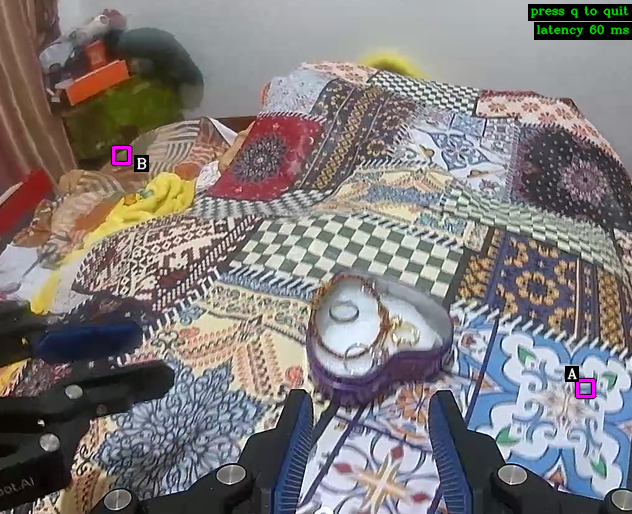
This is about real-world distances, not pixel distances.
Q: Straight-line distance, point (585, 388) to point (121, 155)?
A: 1386 mm
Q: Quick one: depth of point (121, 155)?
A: 1189 mm
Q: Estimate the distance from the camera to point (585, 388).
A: 216 mm
